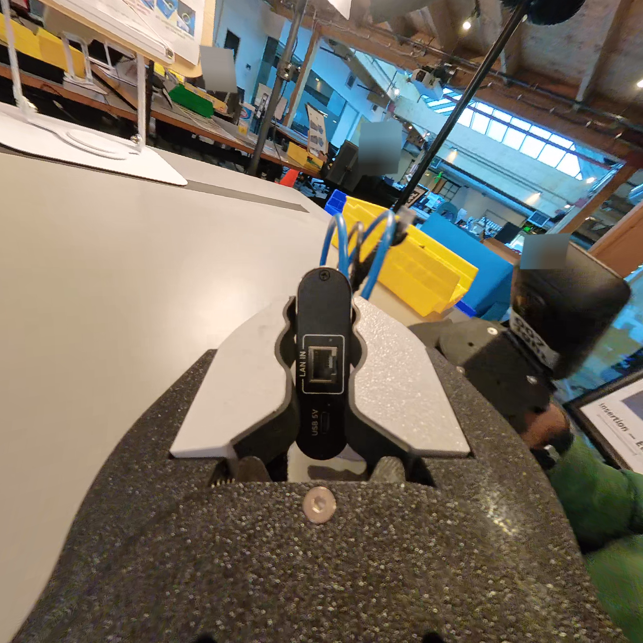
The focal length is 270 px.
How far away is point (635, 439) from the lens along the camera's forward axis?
1.638ft

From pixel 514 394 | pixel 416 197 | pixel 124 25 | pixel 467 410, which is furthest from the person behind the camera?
pixel 416 197

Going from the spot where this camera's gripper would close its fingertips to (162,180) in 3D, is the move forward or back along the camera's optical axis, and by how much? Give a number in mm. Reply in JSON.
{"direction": "forward", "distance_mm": 296}

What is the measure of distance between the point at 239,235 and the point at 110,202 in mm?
160

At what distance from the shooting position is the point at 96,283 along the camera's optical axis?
0.734 feet

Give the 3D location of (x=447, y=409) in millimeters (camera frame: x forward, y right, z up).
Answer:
(72, 34, -24)

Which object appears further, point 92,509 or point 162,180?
point 162,180

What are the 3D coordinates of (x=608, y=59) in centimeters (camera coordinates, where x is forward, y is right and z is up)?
(348.6, 370.6, 338.2)

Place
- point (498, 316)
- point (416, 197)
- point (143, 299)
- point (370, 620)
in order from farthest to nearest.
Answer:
point (416, 197)
point (498, 316)
point (143, 299)
point (370, 620)

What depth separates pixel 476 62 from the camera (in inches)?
185.76

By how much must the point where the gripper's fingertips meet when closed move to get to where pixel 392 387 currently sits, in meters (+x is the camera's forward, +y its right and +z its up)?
(-0.065, 0.021, -0.029)

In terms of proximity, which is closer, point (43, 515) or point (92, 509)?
point (92, 509)

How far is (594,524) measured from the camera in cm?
28.4

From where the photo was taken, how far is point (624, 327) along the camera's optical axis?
3.654 meters

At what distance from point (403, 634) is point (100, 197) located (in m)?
0.443

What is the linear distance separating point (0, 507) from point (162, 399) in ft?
0.368

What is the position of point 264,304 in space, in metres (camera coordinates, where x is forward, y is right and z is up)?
(0.314, -0.066, 0.020)

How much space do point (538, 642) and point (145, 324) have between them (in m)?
0.250

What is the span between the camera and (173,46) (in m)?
0.430

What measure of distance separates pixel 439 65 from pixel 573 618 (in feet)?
23.295

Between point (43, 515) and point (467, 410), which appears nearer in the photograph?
point (467, 410)

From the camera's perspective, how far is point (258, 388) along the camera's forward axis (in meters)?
0.078

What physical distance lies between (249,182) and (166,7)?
0.317 m

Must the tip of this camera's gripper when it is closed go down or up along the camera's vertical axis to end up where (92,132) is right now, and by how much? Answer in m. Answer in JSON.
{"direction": "up", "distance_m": 0.311}

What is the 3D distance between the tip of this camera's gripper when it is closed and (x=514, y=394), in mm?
136

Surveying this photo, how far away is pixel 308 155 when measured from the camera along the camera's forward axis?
244.1cm

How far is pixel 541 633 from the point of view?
0.121 ft
